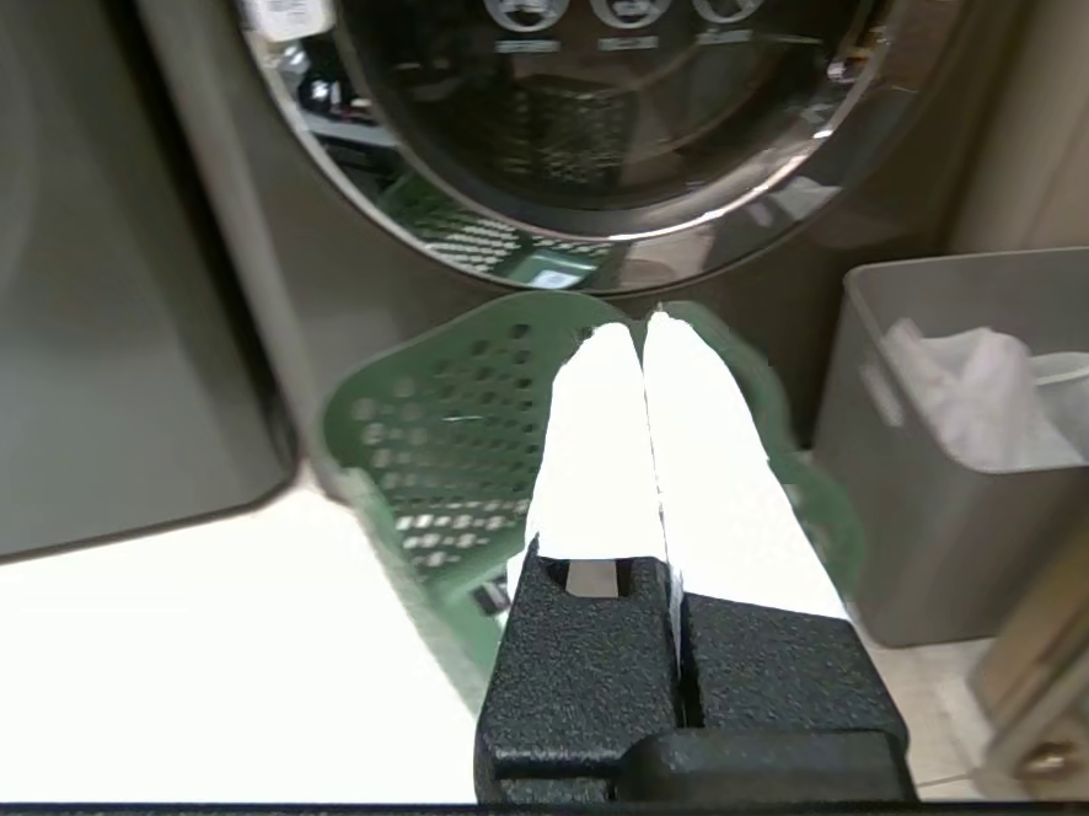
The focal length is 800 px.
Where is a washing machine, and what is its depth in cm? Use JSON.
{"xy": [645, 119], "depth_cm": 63.0}
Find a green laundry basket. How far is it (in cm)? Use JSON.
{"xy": [438, 414], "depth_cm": 72.9}
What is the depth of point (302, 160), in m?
0.609
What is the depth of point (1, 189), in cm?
61.3
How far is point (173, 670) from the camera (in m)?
0.786
